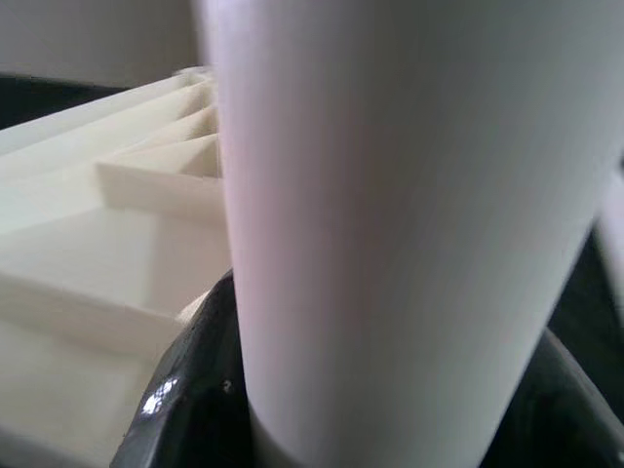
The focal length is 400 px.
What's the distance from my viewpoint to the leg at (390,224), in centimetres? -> 5.0 centimeters.
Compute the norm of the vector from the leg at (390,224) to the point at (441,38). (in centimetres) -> 2.2 centimeters.
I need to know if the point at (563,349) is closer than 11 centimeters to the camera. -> Yep.
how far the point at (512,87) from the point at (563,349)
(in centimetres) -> 4.5 centimeters.
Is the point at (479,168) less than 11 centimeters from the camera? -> Yep.
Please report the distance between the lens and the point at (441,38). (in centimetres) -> 3.9 centimeters.
